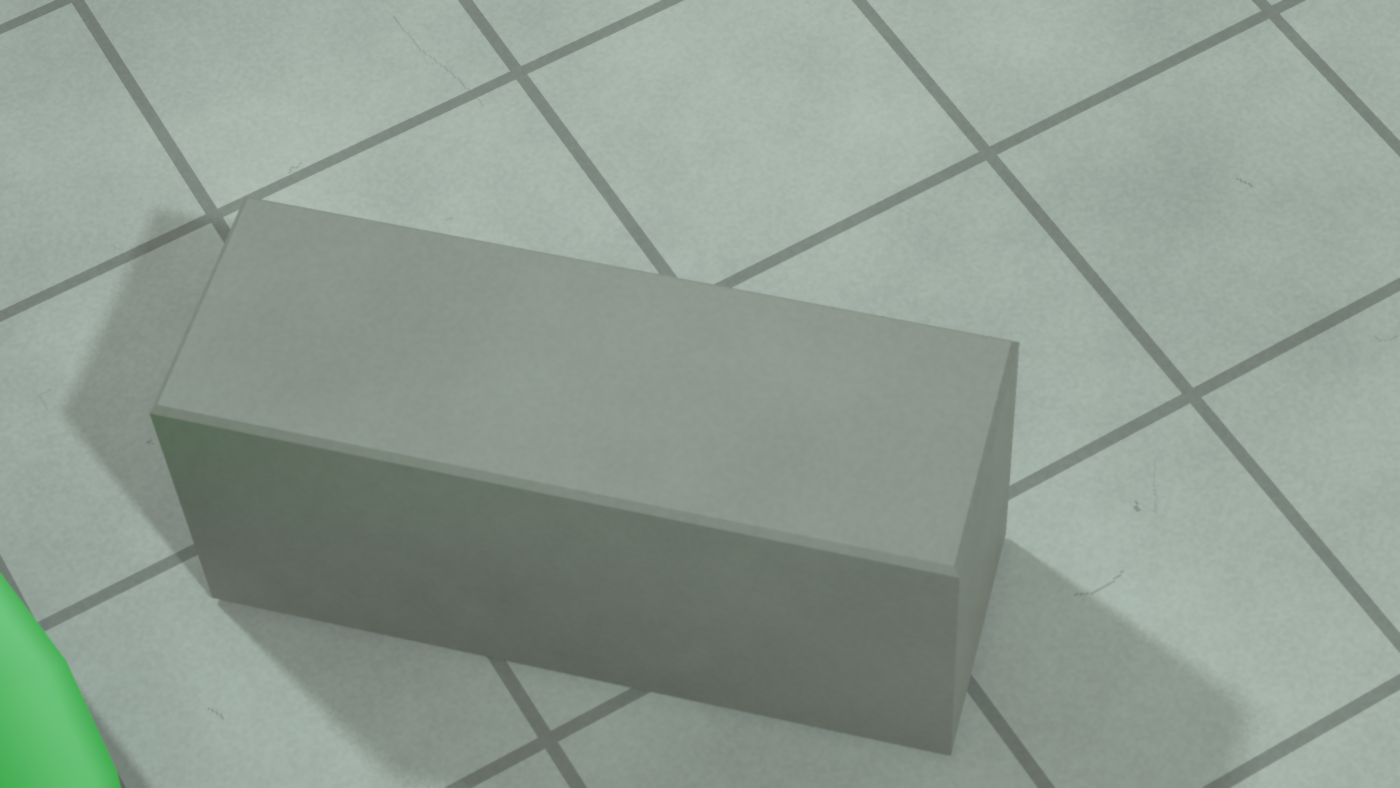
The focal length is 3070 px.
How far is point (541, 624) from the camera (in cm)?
36.9
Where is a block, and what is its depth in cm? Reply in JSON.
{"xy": [595, 469], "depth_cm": 34.4}
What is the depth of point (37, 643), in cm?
36.8
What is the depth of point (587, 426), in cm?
34.7
